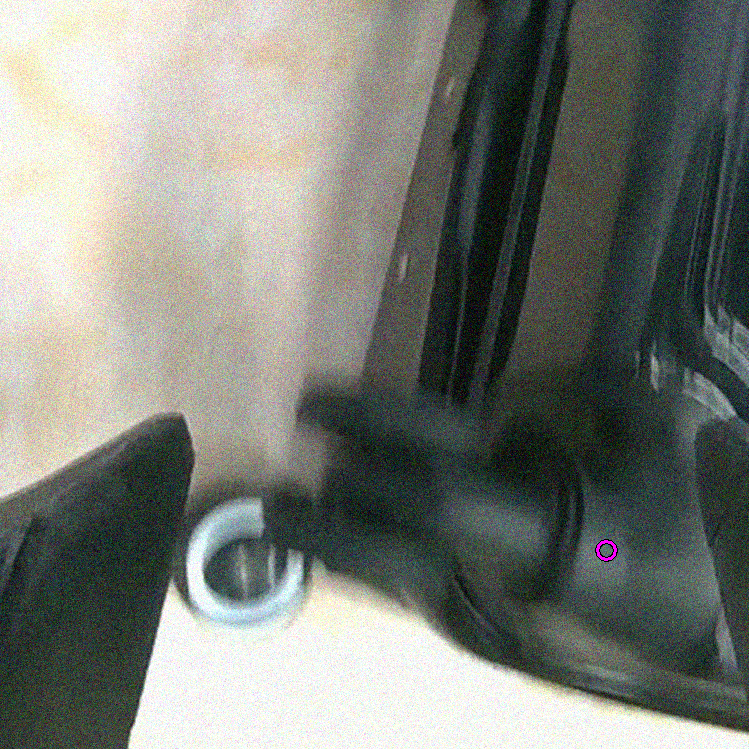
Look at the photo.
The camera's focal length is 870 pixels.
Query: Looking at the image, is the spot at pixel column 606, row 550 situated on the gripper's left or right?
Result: right
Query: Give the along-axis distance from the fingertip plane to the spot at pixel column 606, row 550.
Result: 0.9 centimetres
